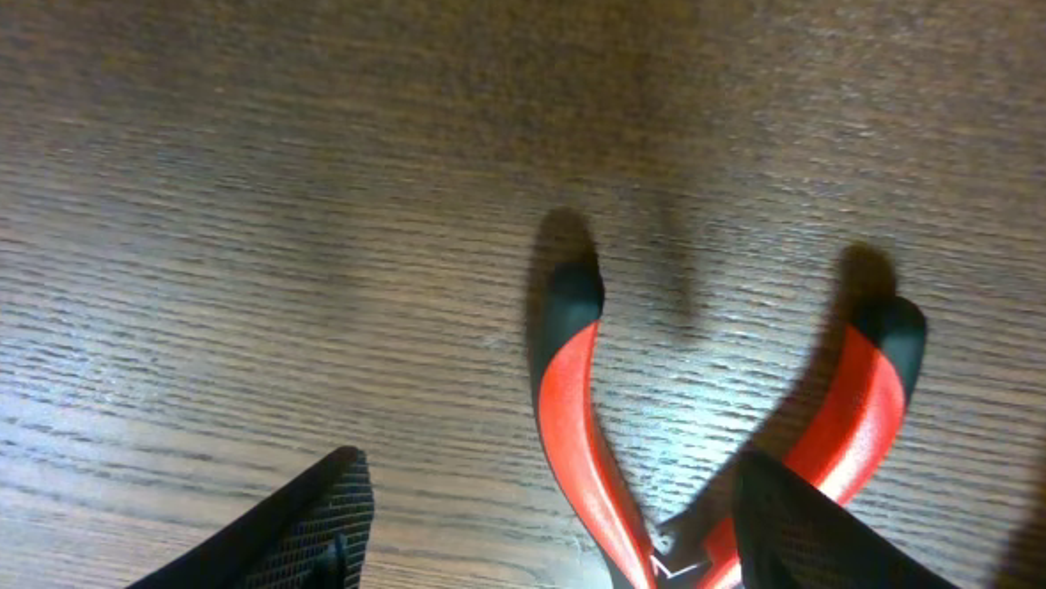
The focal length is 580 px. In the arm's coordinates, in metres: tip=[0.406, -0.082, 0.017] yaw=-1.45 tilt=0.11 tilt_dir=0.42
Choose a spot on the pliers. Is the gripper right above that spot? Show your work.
Pliers: at (844, 444)
Where the gripper would land: (551, 431)
Gap right in the image ≈ 0.054 m
Gap up in the image ≈ -0.001 m
Image right, in the arm's axes = (cos(yaw), sin(yaw)) = (cos(-1.45), sin(-1.45)) = (0.121, -0.993)
Image up, in the arm's axes = (-sin(yaw), cos(yaw)) = (0.993, 0.121)
Move = gap right × image right + gap up × image up = 0.054 × (0.121, -0.993) + (-0.001) × (0.993, 0.121) = (0.006, -0.054) m
Goal = tip + move = (0.406, -0.082) + (0.006, -0.054) = (0.412, -0.136) m
Distance to move = √(0.006² + (-0.054)²) = 0.054 m
Lined up (within 0.02 m)? 0.054 ≥ 0.02, so no
